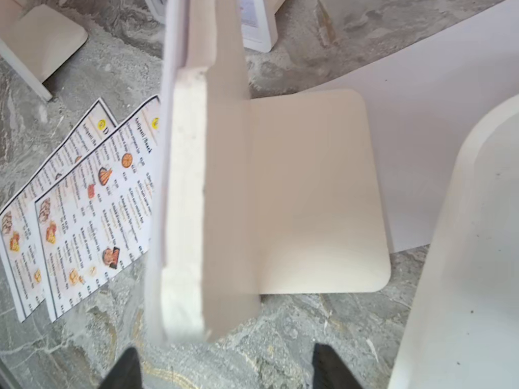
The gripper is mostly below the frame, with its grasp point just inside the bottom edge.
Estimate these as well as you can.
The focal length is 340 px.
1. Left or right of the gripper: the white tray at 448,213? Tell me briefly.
Pretty sure it's right.
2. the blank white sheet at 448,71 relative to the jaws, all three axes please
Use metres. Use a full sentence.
Go 0.164 m to the right, 0.036 m up and 0.203 m forward.
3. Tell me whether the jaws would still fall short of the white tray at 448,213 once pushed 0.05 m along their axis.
Yes
